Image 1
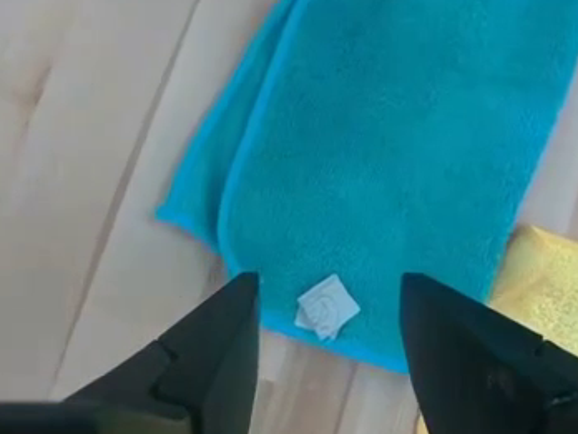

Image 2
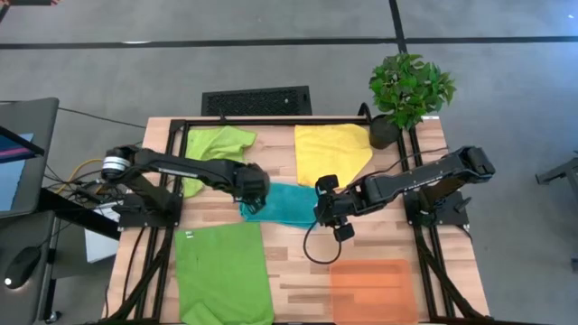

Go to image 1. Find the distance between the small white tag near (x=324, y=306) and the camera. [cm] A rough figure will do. 23 cm
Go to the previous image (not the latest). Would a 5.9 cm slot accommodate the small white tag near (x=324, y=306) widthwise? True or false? True
